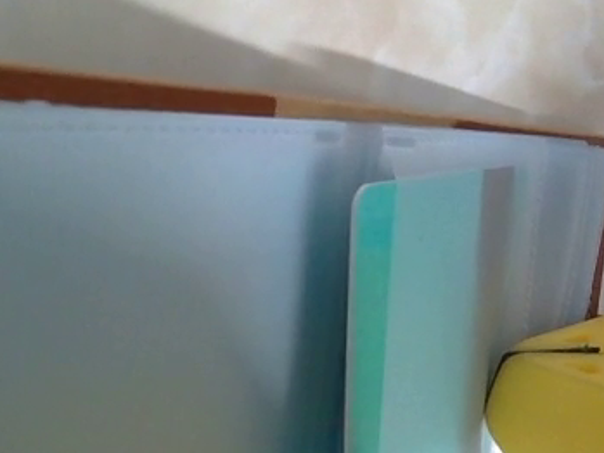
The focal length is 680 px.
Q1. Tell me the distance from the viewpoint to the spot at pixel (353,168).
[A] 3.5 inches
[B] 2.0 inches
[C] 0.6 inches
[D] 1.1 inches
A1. A

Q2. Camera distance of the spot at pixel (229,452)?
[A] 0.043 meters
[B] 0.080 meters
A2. B

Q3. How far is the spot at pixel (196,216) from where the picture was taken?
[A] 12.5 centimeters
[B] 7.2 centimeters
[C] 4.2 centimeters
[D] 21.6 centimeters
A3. B

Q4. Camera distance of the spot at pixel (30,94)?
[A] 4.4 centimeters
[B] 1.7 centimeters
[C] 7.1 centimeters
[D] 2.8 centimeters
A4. C

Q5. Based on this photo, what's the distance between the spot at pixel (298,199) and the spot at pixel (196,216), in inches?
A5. 0.6 inches

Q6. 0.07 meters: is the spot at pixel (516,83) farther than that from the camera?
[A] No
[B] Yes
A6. B

